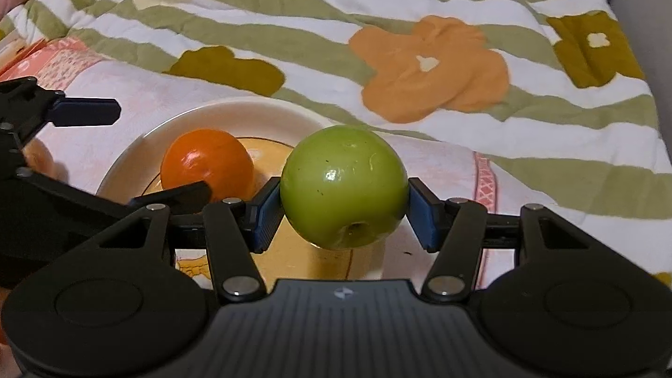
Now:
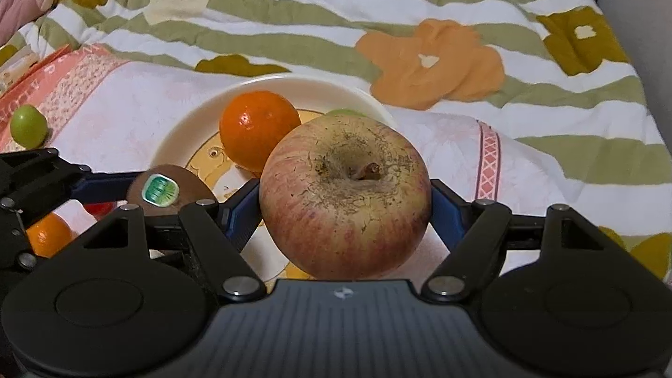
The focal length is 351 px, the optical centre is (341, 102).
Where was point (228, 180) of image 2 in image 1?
hidden
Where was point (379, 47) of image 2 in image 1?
[375, 44]
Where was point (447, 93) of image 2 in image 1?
[445, 101]
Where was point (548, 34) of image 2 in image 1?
[558, 39]
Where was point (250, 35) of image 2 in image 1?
[238, 25]
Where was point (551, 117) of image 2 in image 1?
[557, 137]
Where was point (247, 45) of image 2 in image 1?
[234, 36]
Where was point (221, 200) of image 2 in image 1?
hidden
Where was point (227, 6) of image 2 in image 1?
out of view
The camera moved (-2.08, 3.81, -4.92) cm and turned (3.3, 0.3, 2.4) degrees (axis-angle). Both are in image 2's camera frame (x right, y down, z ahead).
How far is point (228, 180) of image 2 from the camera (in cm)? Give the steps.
In image 1: hidden, so can't triangulate
Depth by eye ≈ 26.1 cm
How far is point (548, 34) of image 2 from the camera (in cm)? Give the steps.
In image 1: (558, 39)
Lens distortion: too large to triangulate
Depth by eye ≈ 64.2 cm
